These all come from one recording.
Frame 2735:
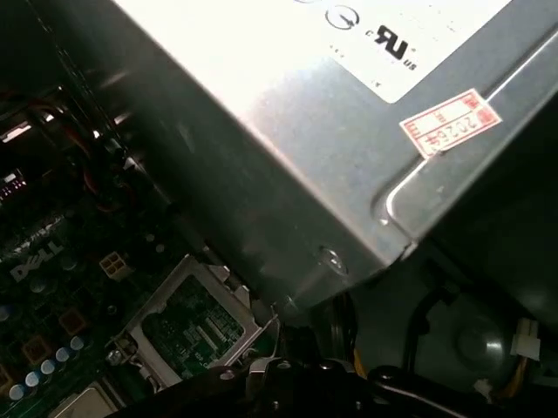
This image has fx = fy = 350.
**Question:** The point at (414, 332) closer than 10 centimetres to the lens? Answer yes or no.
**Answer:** No

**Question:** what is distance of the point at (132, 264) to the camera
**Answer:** 17.5 centimetres

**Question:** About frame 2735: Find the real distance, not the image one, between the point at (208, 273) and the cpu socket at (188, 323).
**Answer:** 2.7 centimetres

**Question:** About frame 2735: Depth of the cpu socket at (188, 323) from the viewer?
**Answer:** 17.1 centimetres

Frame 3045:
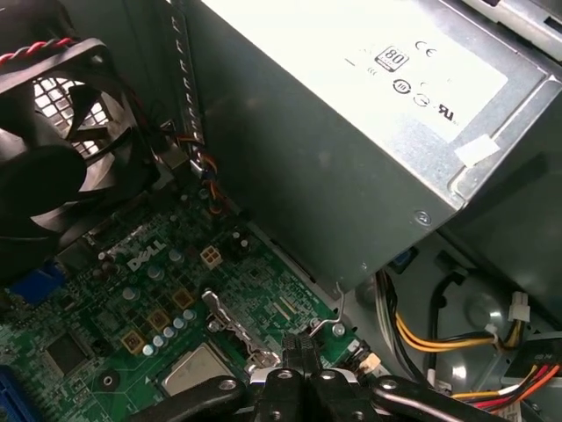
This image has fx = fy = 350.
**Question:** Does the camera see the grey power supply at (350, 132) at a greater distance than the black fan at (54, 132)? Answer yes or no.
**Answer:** No

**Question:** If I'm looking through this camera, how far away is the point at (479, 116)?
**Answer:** 11.8 centimetres

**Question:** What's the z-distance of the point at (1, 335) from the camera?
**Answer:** 20.1 centimetres

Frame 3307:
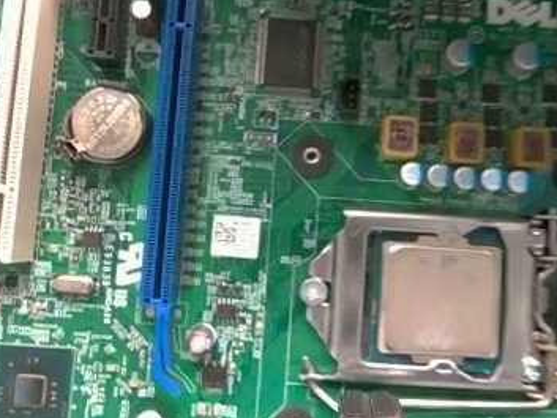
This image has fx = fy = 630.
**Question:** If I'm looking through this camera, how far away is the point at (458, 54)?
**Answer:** 16.5 centimetres

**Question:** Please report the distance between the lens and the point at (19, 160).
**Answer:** 16.5 centimetres

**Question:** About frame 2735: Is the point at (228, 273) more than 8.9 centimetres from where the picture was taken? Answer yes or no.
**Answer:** Yes

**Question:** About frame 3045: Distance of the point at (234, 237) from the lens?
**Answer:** 22.9 centimetres

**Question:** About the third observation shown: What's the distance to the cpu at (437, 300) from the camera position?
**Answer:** 16.6 centimetres

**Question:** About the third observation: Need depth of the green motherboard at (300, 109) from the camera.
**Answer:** 17.5 centimetres

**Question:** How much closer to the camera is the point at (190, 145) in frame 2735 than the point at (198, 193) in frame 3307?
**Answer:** 9.6 centimetres

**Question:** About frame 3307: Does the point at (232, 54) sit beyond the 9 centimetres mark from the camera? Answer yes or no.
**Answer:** Yes

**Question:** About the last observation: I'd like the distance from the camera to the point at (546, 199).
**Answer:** 17.0 centimetres

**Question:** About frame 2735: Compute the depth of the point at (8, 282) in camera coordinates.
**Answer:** 17.0 centimetres

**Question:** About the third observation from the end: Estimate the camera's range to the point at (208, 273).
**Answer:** 18.1 centimetres

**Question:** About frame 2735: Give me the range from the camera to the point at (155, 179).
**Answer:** 19.5 centimetres

